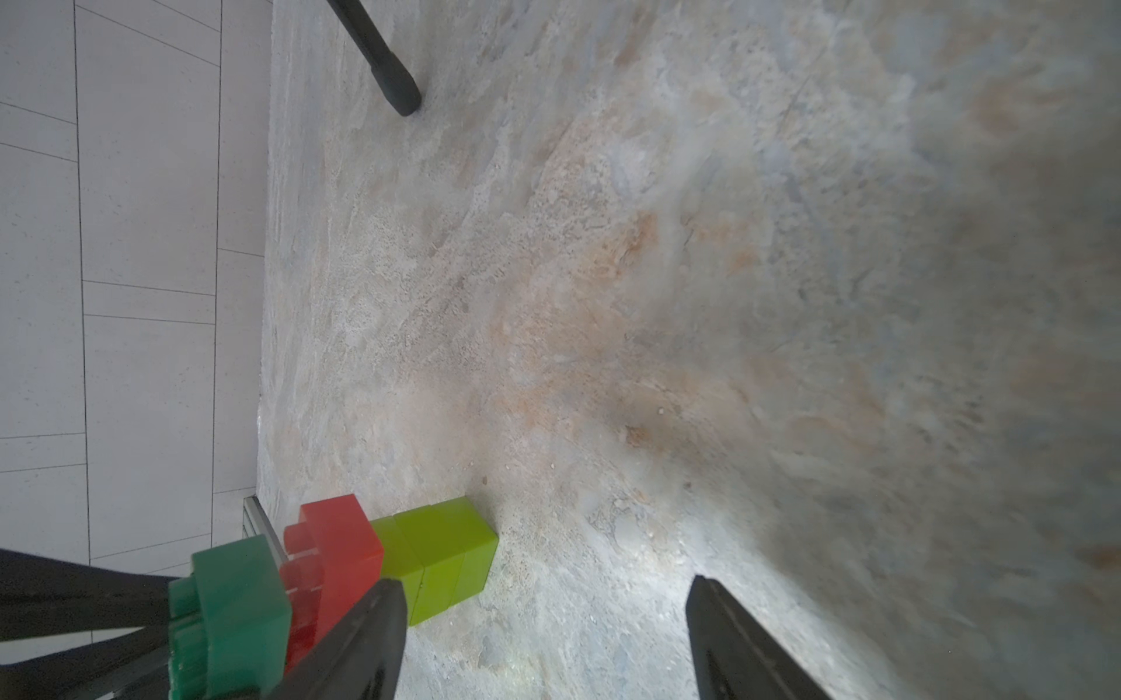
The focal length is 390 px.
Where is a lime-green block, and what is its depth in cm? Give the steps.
Pixel: (403, 567)
Edges: (372, 521), (417, 596)
Apparent span = sqrt((417 - 372)^2 + (596 - 521)^2) = 87 px
Actual span ≈ 3.5 cm
Depth = focal length * actual span / apparent span = 390 * 3.5 / 87 = 15.7 cm
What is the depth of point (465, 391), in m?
0.21
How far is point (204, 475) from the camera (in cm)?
59.3
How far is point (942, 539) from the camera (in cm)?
8.3
